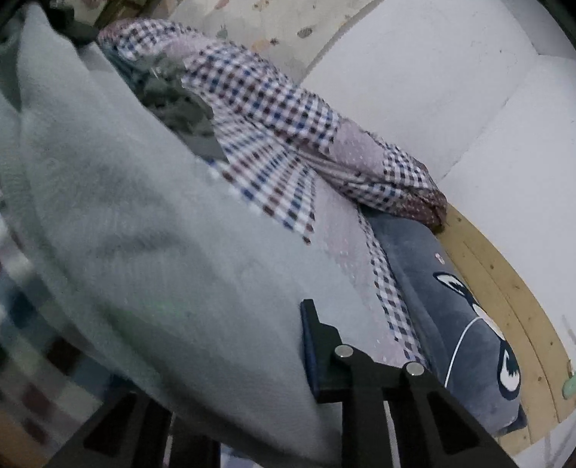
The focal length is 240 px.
What is the depth value of point column 453, row 274?
60.5 cm.
Quick one: depth of point column 440, row 170?
126.6 cm.
What's the camera's distance to point column 222, row 64?
66.8 cm.
